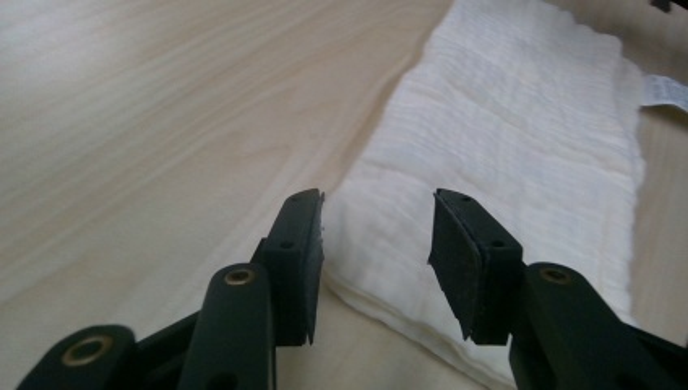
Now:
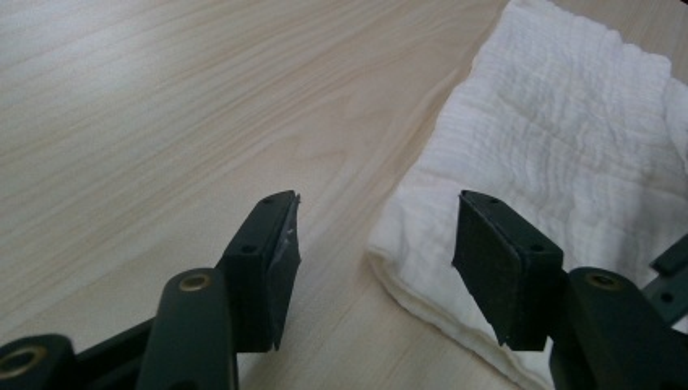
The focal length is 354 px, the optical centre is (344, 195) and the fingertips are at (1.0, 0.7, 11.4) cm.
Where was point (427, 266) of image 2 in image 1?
[369, 261]
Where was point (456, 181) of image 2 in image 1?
[401, 172]
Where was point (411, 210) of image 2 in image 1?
[353, 204]
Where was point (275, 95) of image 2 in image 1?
[215, 89]
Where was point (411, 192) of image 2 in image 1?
[355, 185]
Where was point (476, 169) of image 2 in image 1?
[421, 159]
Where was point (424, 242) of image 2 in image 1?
[366, 237]
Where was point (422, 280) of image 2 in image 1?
[365, 276]
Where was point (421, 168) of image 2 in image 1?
[366, 160]
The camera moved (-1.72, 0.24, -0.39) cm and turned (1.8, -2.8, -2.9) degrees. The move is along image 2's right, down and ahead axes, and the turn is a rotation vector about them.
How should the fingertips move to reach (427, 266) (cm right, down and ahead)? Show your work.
Same point in image 1: (369, 261)
Lens distortion: small
With the camera's turn undone = (369, 261) rotated by (-1.8, 2.8, 2.9) degrees = (383, 275)
Parallax in x = 383 - 427 = -44 px
Pixels from centre = 383 - 344 = 39 px
Depth = (focal length * move right - pixels from centre * move ahead) / parallax = (354 * (-1.72) - 39 * (-0.39)) / (-44) = (-608.88 - (-15.21)) / (-44) = -593.67 / (-44) = 13.5 cm
Right of the camera = (x - centre x) * depth / focal length = (427 - 344) * 13.5 / 354 = 3.2 cm
Down from the camera = (y - centre y) * depth / focal length = (266 - 195) * 13.5 / 354 = 2.7 cm
Offset = (right, down, depth) - fingertips = (3.2, 2.7, 13.5) - (1.0, 0.7, 11.4) = (2.2, 2.0, 2.1) cm
Between the fingers? no
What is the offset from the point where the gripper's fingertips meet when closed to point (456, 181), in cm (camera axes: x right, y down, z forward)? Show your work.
Same point in image 1: (401, 172)
Lens distortion: small
With the camera's turn undone = (401, 172) rotated by (-1.8, 2.8, 2.9) degrees = (420, 186)
Parallax in x = 420 - 456 = -36 px
Pixels from centre = 420 - 344 = 76 px
Depth = (focal length * move right - pixels from centre * move ahead) / parallax = (354 * (-1.72) - 76 * (-0.39)) / (-36) = (-608.88 - (-29.64)) / (-36) = -579.24 / (-36) = 16.1 cm
Right of the camera = (x - centre x) * depth / focal length = (456 - 344) * 16.1 / 354 = 5.1 cm
Down from the camera = (y - centre y) * depth / focal length = (181 - 195) * 16.1 / 354 = -0.6 cm
Offset = (right, down, depth) - fingertips = (5.1, -0.6, 16.1) - (1.0, 0.7, 11.4) = (4.1, -1.3, 4.7) cm
Between the fingers? no
